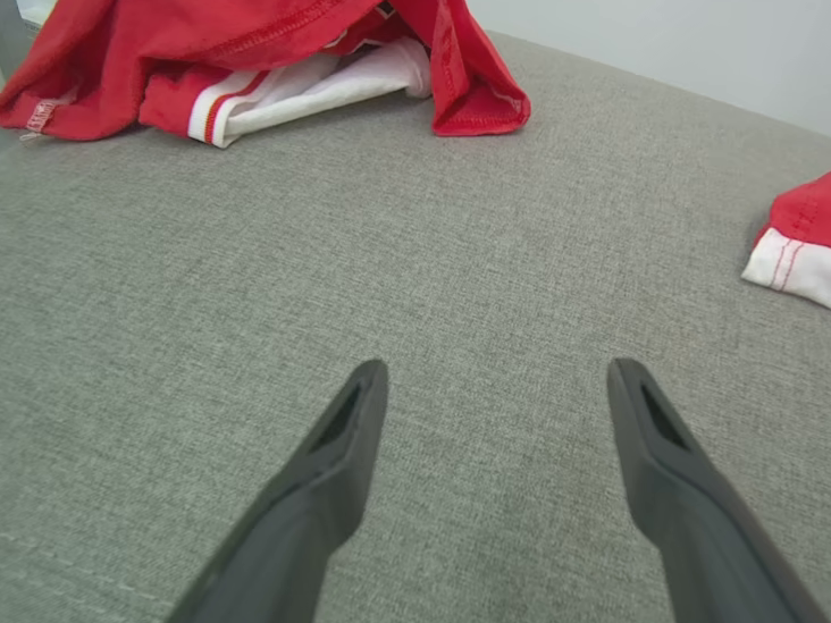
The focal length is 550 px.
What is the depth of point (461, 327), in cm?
18.8
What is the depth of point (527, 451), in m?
0.166
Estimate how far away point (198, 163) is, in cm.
22.6
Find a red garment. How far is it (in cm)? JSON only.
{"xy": [225, 1], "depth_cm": 22.4}
